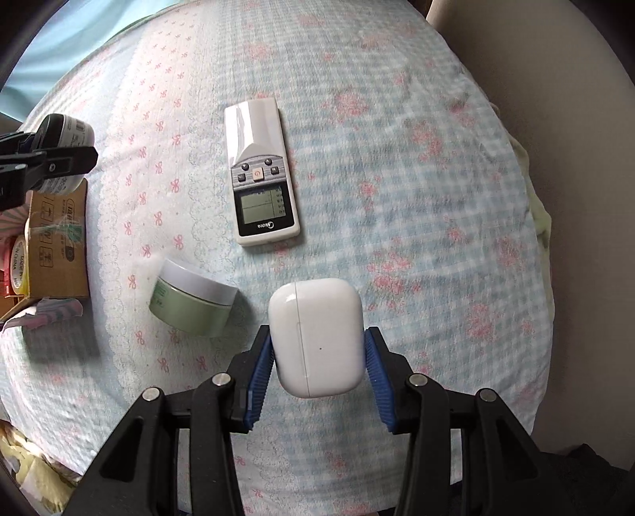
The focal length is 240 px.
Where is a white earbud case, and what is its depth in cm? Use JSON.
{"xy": [316, 323], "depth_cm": 10.1}
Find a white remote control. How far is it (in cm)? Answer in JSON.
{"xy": [265, 214], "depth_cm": 20.5}
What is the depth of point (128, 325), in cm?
20.3
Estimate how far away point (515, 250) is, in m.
0.224
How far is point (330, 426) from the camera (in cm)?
20.2
